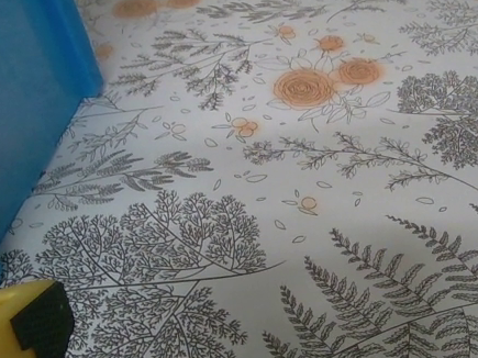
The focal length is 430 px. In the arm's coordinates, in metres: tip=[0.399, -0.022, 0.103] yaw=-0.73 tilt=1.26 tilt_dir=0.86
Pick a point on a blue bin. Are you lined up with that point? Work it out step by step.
Blue bin: at (9, 68)
Going straight down, the gripper lands: below the picture
Error right in the picture ≈ -0.131 m
Error up in the picture ≈ 0.130 m
Picture right, in the arm's axes = (cos(yaw), sin(yaw)) = (cos(-0.73), sin(-0.73)) = (0.745, -0.667)
Picture up, in the arm's axes = (-sin(yaw), cos(yaw)) = (0.667, 0.745)
Move = error right × picture right + error up × picture up = -0.131 × (0.745, -0.667) + 0.130 × (0.667, 0.745) = (-0.011, 0.184) m
Target = tip + move = (0.399, -0.022) + (-0.011, 0.184) = (0.388, 0.162) m
Length of the move = √((-0.011)² + 0.184²) = 0.184 m
Lined up (within 0.02 m)? 0.184 ≥ 0.02, so no
